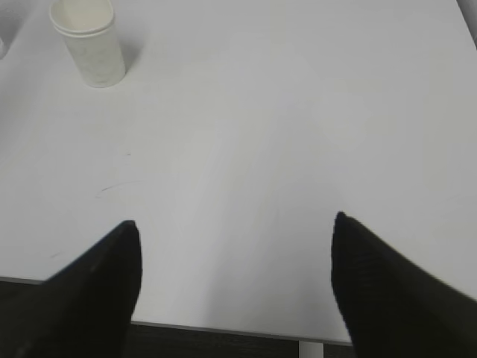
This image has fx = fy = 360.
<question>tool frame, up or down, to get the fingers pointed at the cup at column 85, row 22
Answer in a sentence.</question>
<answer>For pointing at the cup at column 85, row 22, the required vertical shift in the gripper's own frame is up.</answer>
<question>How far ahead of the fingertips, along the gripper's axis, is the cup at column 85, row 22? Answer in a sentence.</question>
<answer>Depth-wise, along the approach, the cup at column 85, row 22 lies in front of the fingers by 0.369 m.</answer>
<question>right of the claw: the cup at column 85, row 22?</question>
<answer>No.</answer>
